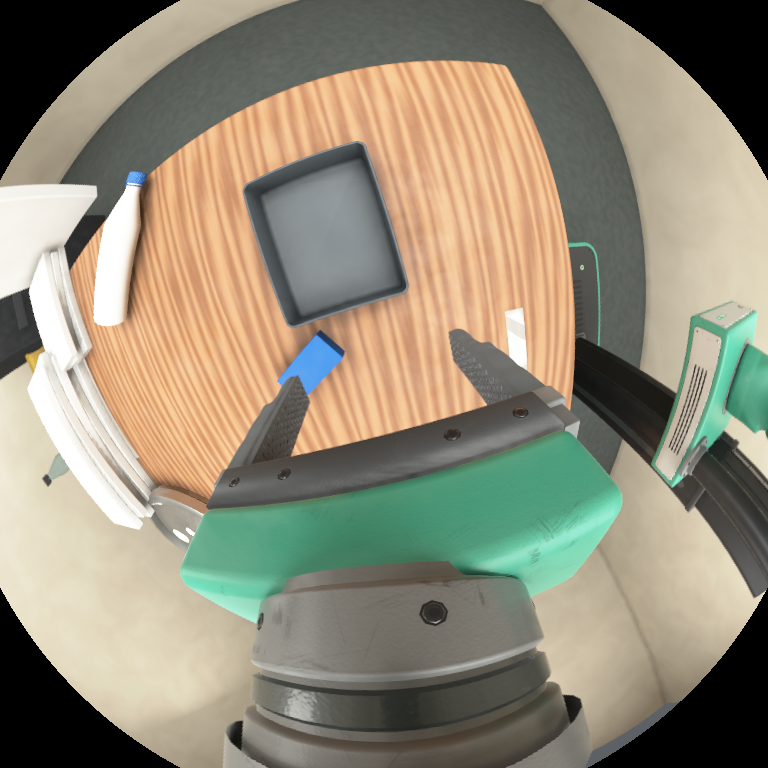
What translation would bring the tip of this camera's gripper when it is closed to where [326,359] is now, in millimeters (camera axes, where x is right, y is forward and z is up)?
(-65, 131, 19)

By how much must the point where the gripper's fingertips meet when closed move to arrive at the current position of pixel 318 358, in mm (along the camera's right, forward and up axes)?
(-75, 130, 20)

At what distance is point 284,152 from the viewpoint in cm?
21.8

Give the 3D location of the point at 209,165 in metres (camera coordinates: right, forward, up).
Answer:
(-0.236, 0.208, 0.296)

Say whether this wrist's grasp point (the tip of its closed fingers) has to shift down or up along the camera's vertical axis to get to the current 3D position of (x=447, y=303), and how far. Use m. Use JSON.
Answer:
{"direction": "up", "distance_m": 0.091}

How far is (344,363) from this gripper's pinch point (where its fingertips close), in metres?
0.17

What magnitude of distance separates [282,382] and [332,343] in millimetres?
84

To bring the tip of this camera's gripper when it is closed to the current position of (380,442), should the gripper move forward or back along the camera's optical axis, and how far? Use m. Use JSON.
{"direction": "back", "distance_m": 0.111}

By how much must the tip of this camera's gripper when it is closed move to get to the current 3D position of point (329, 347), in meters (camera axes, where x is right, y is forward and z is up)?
(-0.060, 0.124, 0.032)

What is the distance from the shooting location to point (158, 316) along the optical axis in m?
0.30

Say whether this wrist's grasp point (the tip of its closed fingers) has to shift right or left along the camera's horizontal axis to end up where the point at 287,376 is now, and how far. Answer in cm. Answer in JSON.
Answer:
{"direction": "left", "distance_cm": 11.9}

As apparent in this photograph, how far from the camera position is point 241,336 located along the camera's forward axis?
32.2 cm

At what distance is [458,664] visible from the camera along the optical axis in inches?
0.73

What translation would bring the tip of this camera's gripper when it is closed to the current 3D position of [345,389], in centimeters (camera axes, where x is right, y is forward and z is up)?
(-4.8, 17.9, -1.9)

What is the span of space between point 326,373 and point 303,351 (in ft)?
0.13

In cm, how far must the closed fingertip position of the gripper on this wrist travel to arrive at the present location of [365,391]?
18.4

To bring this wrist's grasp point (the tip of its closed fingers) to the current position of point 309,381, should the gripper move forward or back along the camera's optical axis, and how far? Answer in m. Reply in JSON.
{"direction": "forward", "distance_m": 0.143}

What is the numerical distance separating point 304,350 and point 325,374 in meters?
0.04

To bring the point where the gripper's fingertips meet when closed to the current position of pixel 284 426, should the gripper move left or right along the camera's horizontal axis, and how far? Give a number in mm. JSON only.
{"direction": "left", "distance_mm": 51}

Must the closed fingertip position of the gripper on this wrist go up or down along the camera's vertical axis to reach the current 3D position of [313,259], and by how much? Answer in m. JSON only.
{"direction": "up", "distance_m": 0.138}
